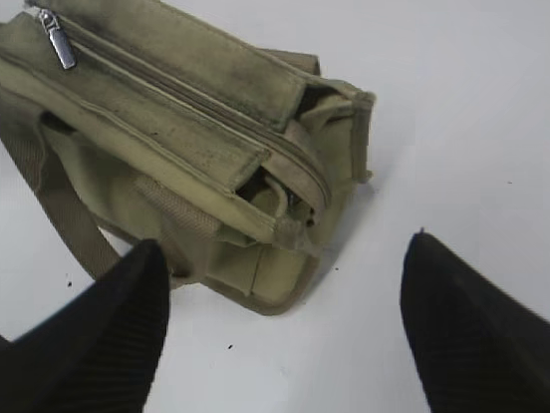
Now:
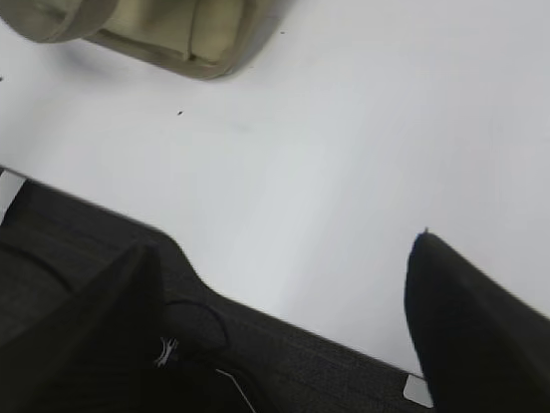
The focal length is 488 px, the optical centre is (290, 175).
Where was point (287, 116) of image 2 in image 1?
[338, 362]
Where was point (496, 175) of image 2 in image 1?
out of view
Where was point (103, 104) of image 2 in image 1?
hidden
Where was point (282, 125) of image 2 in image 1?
[332, 372]
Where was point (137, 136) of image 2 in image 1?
[191, 368]
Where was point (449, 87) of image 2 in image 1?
hidden
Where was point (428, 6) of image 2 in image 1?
[483, 253]
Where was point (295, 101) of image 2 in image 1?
[346, 345]
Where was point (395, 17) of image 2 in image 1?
hidden
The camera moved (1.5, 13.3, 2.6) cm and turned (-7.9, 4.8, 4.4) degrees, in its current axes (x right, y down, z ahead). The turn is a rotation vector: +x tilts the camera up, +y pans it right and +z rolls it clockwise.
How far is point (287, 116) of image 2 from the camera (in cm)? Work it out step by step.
Same point in image 1: (338, 362)
Lens distortion: small
Without the rotation = (338, 362) rotated by (7.9, -4.8, -4.4) degrees = (307, 285)
Disparity in y = 285 - 116 = 169 px
Pixels from centre = 285 - 175 = 110 px
Depth = (focal length * move down - pixels from centre * move ahead) / disparity = (488 * 13.3 - 110 * 2.6) / 169 = (6490.4 - 286) / 169 = 6204.4 / 169 = 36.7 cm
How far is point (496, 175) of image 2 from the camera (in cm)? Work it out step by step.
Same point in image 1: out of view, so can't triangulate
Depth ≈ 34.4 cm
